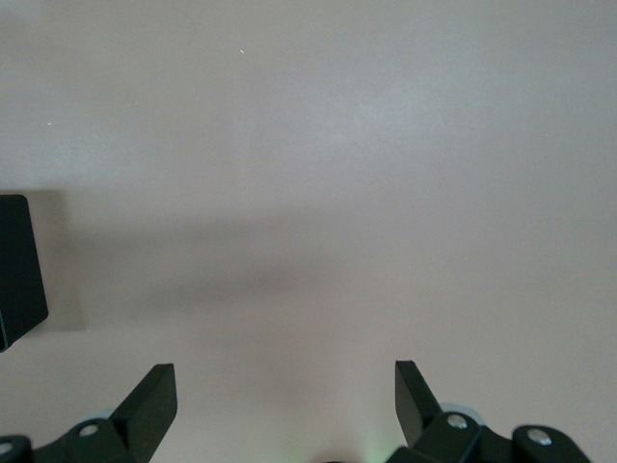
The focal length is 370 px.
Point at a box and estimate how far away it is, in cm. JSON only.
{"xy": [18, 269], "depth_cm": 58.7}
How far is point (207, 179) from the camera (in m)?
0.608
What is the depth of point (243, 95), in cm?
57.9
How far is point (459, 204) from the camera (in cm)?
59.9
